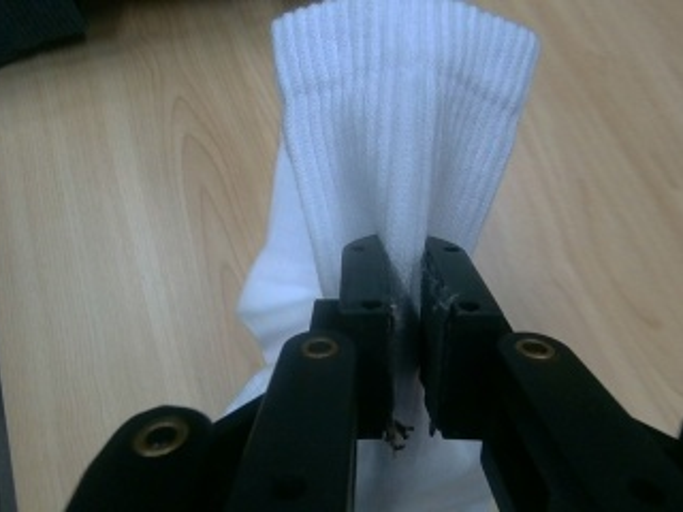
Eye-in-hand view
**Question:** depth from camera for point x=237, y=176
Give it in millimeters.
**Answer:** 284

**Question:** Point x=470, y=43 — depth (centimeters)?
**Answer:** 10.6

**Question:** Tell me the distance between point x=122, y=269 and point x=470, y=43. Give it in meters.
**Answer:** 0.228

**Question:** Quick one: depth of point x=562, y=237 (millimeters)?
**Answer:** 279

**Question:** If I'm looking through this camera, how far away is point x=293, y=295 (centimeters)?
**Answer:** 25.4

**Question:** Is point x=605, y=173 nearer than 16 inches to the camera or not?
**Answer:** yes

